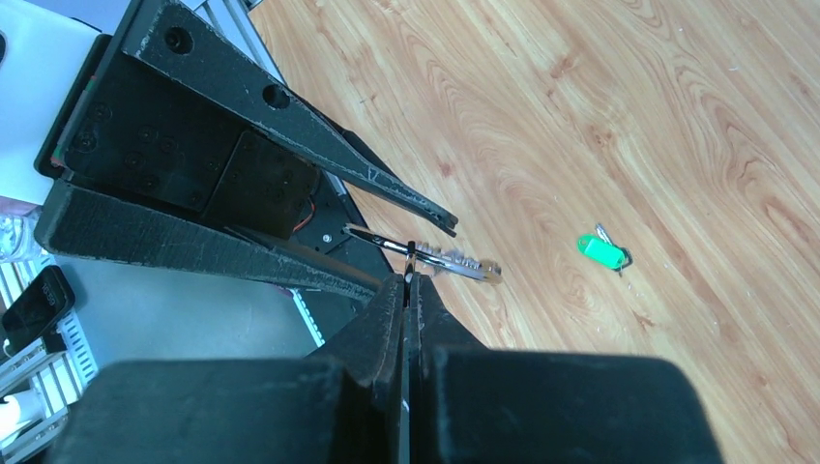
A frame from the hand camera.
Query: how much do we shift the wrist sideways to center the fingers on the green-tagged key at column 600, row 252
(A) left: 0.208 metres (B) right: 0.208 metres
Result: B
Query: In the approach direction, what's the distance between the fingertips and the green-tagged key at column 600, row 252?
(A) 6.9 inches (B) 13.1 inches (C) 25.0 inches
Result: A
